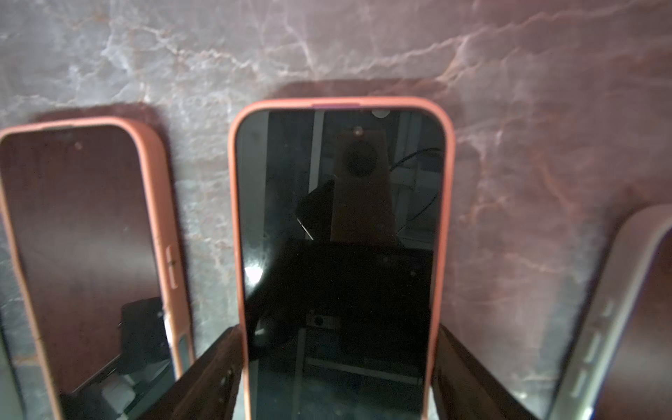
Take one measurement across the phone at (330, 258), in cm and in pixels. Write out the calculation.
Physical size ≈ 7.8 cm
Opposite edges: (236, 259), (445, 257)
Apparent size = √((445 − 236)² + (259 − 257)²) = 209 px
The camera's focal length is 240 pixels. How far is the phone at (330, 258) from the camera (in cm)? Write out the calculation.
Depth = focal length × physical size ÷ apparent size = 240 × 7.8 ÷ 209 = 9.0 cm
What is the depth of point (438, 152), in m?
0.079
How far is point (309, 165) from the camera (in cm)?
8.6
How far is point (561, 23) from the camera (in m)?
0.077
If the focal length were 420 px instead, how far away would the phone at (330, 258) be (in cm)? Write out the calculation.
Depth = focal length × physical size ÷ apparent size = 420 × 7.8 ÷ 209 = 15.7 cm
